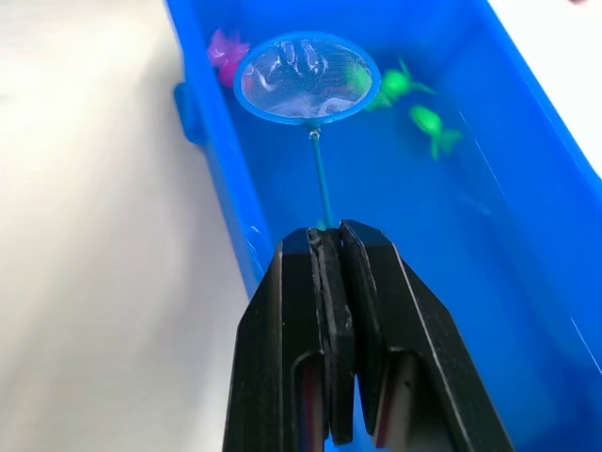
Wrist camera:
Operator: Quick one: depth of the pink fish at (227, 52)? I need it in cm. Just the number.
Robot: 21.0
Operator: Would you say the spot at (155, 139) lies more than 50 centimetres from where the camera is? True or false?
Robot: false
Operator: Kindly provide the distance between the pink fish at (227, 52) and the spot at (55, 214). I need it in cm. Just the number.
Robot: 12.7
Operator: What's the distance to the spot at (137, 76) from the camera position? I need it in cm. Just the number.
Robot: 22.5
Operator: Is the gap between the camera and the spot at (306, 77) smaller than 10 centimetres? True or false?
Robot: false
